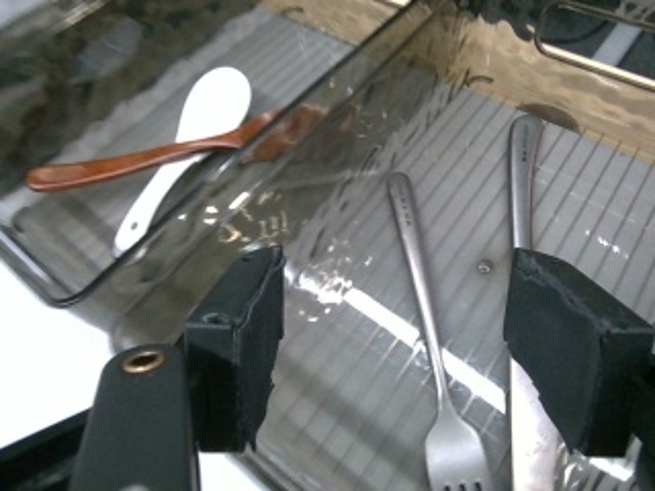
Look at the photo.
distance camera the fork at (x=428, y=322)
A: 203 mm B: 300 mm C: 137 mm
A
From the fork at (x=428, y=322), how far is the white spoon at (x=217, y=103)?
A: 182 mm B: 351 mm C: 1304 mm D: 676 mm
A
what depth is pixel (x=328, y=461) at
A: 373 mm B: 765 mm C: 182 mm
C
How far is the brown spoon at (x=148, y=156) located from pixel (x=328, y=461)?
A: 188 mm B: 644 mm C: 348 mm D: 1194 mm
A
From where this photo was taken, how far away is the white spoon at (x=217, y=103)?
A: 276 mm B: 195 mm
A
